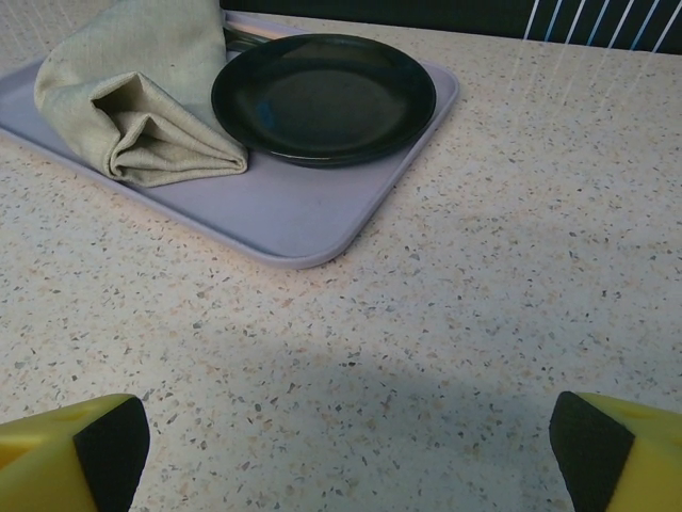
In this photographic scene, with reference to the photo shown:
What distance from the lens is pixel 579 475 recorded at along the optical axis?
83 mm

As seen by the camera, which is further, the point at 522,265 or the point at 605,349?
the point at 522,265

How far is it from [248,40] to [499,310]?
31.1 cm

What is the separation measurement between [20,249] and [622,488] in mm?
275

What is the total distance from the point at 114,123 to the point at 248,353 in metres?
0.153

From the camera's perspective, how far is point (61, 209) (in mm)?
243

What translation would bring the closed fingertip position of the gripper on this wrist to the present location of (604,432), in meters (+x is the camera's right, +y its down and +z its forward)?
(0.046, -0.003, -0.018)

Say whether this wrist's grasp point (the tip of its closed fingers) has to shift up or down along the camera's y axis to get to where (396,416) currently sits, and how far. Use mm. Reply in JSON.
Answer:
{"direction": "down", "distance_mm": 28}

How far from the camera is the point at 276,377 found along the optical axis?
0.179m

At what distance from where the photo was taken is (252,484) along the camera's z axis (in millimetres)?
153

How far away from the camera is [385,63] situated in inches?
11.99

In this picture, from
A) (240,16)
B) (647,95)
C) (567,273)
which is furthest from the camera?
(240,16)

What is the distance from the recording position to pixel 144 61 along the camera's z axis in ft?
0.983

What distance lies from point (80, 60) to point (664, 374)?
15.04 inches

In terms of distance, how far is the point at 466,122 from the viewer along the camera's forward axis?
29.7 centimetres

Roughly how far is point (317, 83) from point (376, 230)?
5.51 inches

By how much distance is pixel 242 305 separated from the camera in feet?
0.660

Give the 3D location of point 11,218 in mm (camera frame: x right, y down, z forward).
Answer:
(-192, -24, 239)

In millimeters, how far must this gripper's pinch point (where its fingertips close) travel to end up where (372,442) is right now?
78

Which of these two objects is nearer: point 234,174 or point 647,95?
point 234,174

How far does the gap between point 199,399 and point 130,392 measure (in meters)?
0.030

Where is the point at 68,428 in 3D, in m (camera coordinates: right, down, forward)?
(-0.048, 0.030, 0.073)

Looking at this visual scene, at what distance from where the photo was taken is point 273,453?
0.159m

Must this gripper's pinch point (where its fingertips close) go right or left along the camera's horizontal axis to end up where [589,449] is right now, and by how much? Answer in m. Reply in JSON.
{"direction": "right", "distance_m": 0.046}

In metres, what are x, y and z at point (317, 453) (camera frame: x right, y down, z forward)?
(-0.010, 0.074, 0.159)

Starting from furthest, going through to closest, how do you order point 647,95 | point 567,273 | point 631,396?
point 647,95, point 567,273, point 631,396
